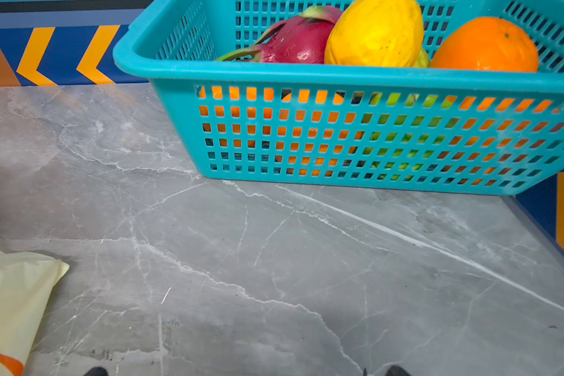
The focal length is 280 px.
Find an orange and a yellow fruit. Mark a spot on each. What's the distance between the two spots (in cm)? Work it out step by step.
Orange: pixel (490, 43), depth ≈ 22.4 cm
Yellow fruit: pixel (375, 37), depth ≈ 21.4 cm
Difference in the image plane ≈ 9.8 cm
Depth difference = 22.4 − 21.4 = 1.0 cm
Straight-line distance = √(difference in the image plane² + depth difference²) = √(9.8² + 1.0²) = 9.9 cm
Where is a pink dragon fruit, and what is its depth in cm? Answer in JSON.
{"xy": [299, 35], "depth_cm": 26.9}
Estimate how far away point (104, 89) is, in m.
0.36
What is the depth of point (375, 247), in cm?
20.7
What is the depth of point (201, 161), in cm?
22.8
